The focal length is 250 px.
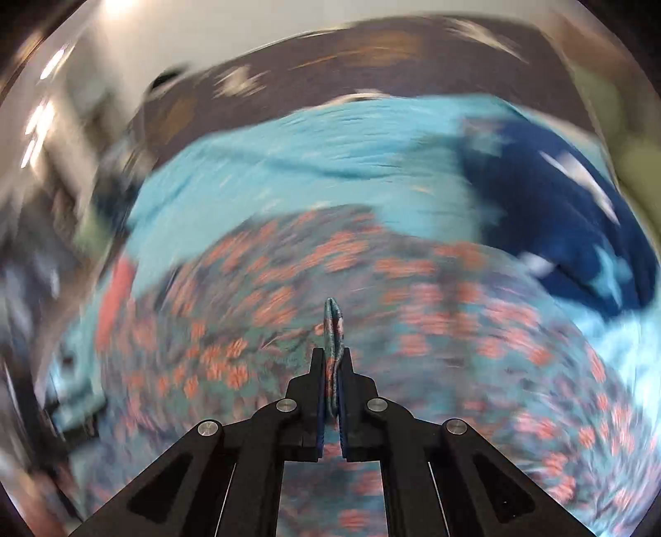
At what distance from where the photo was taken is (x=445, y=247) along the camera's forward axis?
0.676 feet

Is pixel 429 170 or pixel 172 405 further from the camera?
pixel 429 170

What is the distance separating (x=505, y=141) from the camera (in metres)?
0.172

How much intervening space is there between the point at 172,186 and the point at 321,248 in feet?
2.674

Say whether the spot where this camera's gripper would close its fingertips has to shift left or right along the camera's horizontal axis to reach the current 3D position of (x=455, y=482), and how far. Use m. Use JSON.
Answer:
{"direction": "right", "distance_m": 0.032}

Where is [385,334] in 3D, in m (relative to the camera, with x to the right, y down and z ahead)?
(0.038, 0.032, 0.180)

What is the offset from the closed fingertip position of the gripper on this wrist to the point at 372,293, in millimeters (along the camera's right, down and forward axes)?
(32, -34, 77)

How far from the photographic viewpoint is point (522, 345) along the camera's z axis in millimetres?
141

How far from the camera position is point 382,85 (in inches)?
21.48

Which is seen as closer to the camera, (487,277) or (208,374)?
(487,277)

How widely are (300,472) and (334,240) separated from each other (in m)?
0.215

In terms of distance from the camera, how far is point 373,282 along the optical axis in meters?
0.213

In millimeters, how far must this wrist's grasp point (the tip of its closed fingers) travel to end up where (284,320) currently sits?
97

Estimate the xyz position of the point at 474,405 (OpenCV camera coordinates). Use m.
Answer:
(0.090, 0.072, 0.130)

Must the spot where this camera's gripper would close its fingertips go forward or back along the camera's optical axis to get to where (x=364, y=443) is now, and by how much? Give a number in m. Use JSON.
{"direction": "back", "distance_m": 0.062}

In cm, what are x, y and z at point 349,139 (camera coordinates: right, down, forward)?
(4.1, -35.1, 51.7)

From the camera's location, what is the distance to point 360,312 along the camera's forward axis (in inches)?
7.84

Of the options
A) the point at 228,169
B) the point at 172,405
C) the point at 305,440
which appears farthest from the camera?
the point at 228,169

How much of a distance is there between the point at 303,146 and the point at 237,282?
0.450 metres

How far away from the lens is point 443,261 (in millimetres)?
199

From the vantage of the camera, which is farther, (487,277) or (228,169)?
(228,169)

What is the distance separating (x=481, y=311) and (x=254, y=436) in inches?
6.38

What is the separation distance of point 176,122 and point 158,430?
4.048ft

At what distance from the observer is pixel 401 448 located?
58mm

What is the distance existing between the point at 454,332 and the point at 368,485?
0.117 m

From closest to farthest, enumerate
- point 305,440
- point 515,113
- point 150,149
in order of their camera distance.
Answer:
point 305,440 → point 515,113 → point 150,149

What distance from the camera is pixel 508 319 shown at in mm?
150
